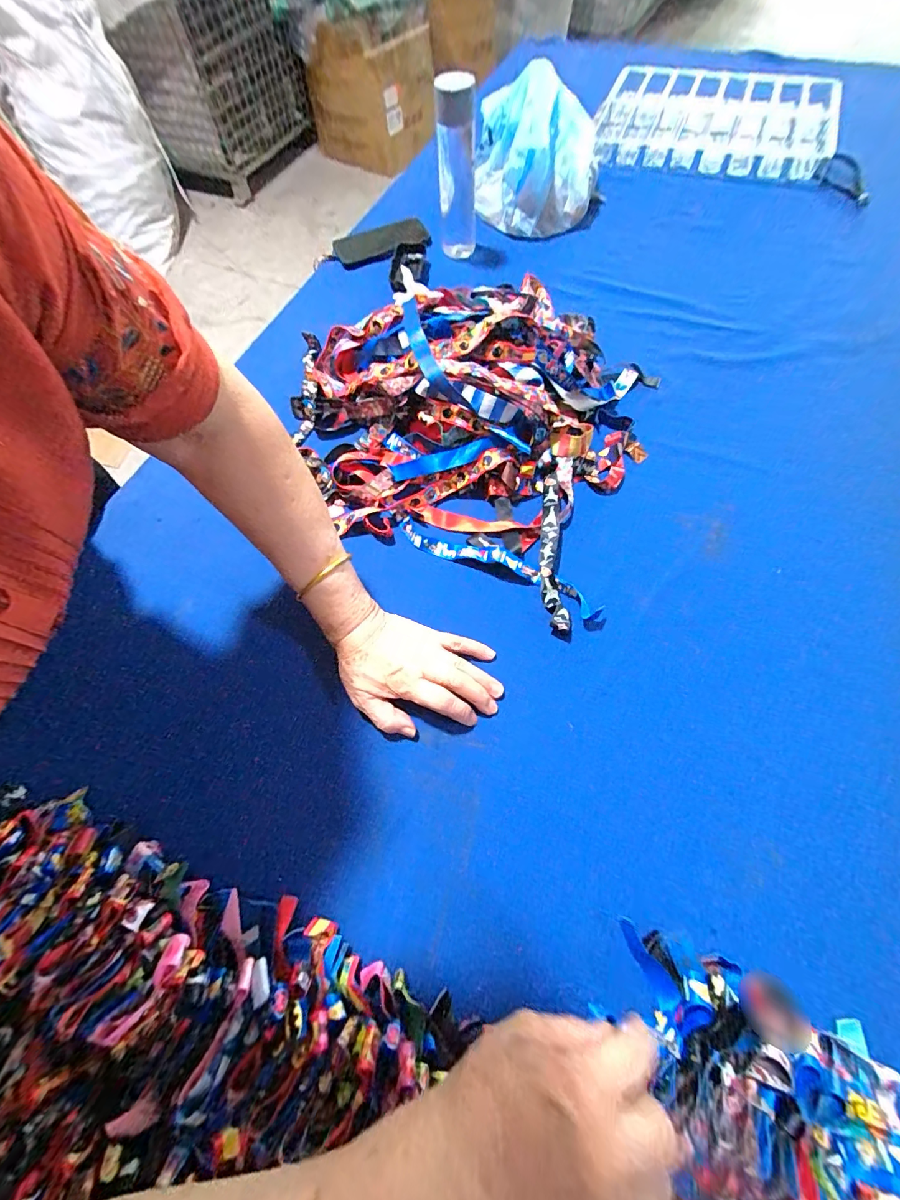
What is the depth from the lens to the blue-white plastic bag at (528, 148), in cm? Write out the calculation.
Opposite edges: (536, 57), (535, 239)
Actual span parallel to the image plane ~ 32.5 cm
Span in pixels = sqrt((536 - 535)**2 + (239 - 57)**2) = 182 px
Focal length ~ 430 px
Distance from the camera = focal length * actual span / span in pixels = 430 * 32.5 / 182 = 76.8 cm
